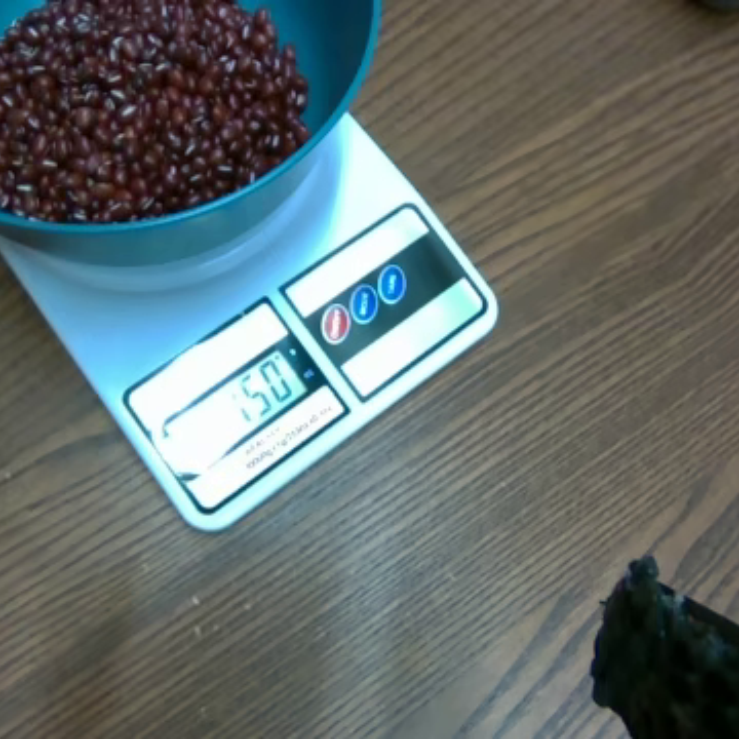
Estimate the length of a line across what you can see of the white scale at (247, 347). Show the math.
True span: about 15.0 cm
Edges: (97, 390), (404, 177)
Span in pixels = sqrt((404 - 97)^2 + (390 - 177)^2) = 374 px
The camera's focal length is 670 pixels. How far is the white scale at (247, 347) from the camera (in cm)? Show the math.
Depth = focal length * true span / span in pixels = 670 * 15.0 / 374 = 26.9 cm
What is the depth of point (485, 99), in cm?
31.5
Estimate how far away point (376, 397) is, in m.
0.258
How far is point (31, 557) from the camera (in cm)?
24.9
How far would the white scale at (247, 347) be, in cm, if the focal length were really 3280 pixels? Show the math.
Depth = focal length * true span / span in pixels = 3280 * 15.0 / 374 = 131.6 cm
